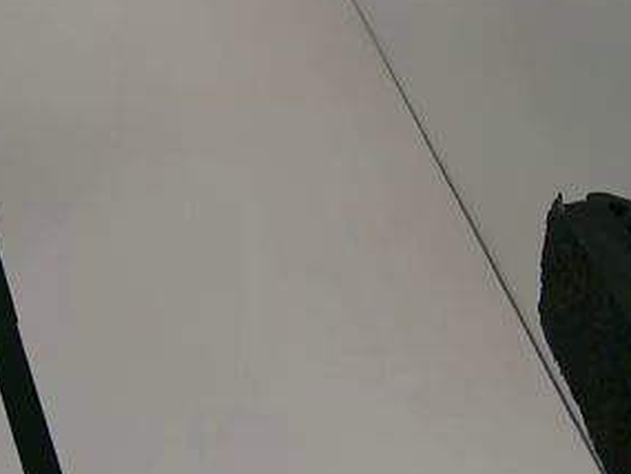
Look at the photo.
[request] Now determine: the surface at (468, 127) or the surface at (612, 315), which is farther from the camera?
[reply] the surface at (468, 127)
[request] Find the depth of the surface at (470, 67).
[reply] about 571 mm
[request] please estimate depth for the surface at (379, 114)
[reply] about 630 mm
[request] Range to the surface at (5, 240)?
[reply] about 519 mm
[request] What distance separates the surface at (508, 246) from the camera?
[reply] about 585 mm
